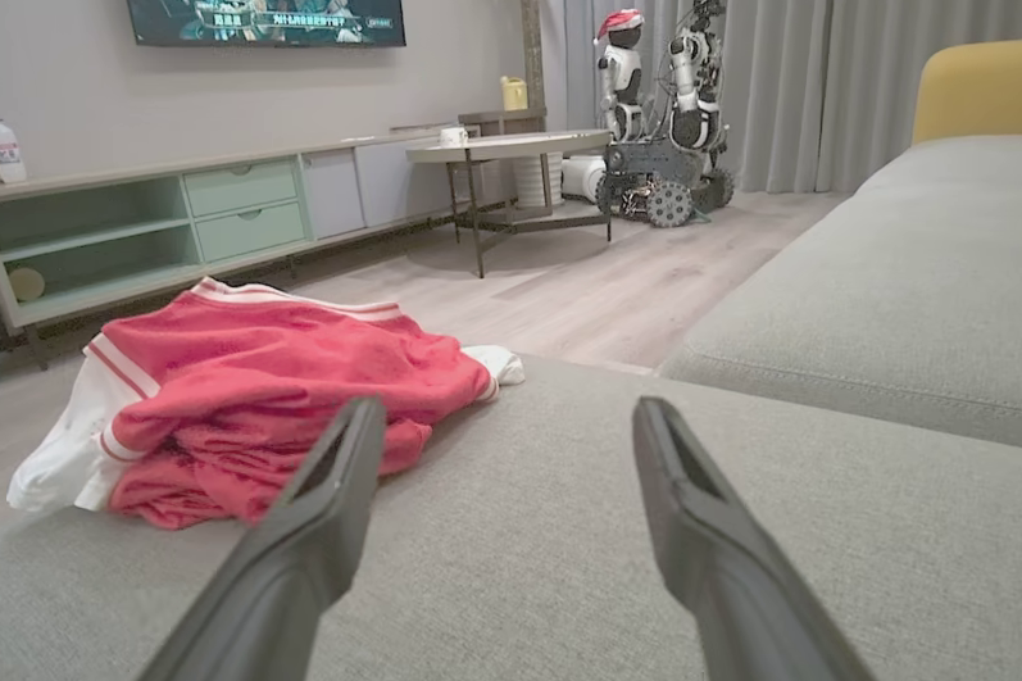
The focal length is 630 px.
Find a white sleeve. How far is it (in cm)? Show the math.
Location: (68, 471)
Edges: (49, 506), (125, 383)
Apparent span = √((125 − 49)² + (506 − 383)²) = 145 px
Actual span ≈ 8.8 cm
Depth = focal length × actual span ÷ apparent span = 630 × 8.8 ÷ 145 = 38.2 cm
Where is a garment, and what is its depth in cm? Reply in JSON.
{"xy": [217, 381], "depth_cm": 37.1}
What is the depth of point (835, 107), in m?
3.19
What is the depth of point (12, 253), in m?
1.69
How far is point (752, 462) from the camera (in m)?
0.38
